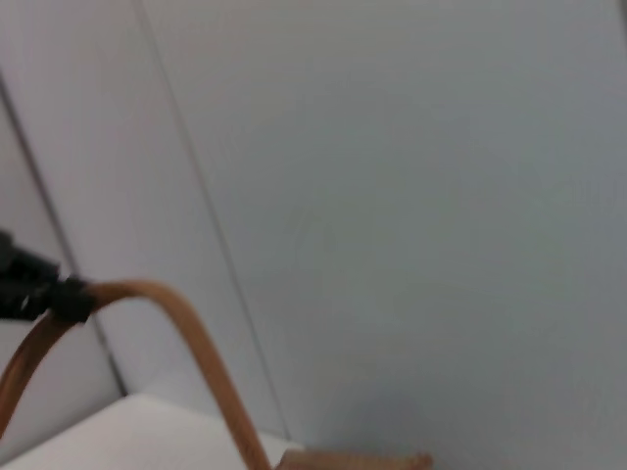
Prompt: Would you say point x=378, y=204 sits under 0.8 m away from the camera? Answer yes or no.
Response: yes

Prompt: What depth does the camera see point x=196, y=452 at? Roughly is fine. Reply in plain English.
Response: Point x=196, y=452 has a depth from the camera of 0.64 m.

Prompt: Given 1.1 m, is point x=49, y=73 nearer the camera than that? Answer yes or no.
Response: yes

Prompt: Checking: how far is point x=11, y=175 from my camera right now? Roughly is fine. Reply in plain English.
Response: The distance from the camera to point x=11, y=175 comes out to 0.83 m.

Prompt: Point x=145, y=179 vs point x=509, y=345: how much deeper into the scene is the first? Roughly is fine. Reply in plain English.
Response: The front-to-back separation from point x=509, y=345 back to point x=145, y=179 is 0.26 m.

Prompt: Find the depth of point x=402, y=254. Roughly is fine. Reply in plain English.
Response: Point x=402, y=254 lies at roughly 0.42 m from the camera.

